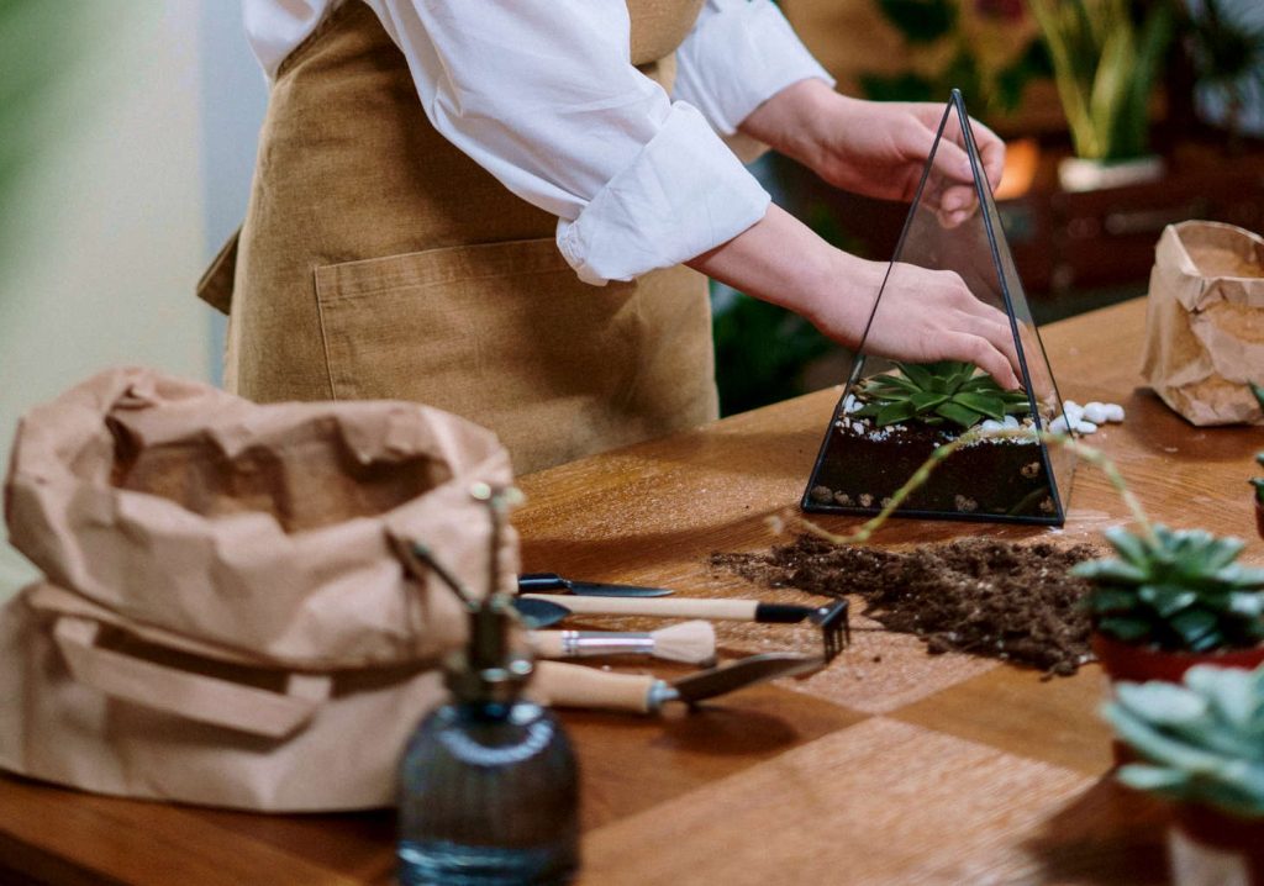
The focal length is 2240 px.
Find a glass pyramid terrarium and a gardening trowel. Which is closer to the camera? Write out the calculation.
Glass pyramid terrarium: pixel (946, 394), depth ≈ 149.0 cm
Gardening trowel: pixel (661, 690), depth ≈ 116.7 cm
Comparison: 116.7 < 149.0
Closer: gardening trowel
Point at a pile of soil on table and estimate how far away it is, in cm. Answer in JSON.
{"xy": [946, 591], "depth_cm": 130.9}
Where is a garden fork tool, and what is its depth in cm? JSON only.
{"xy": [693, 610], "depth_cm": 123.8}
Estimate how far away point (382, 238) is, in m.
1.682
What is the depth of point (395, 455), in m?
1.124
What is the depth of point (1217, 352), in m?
1.673
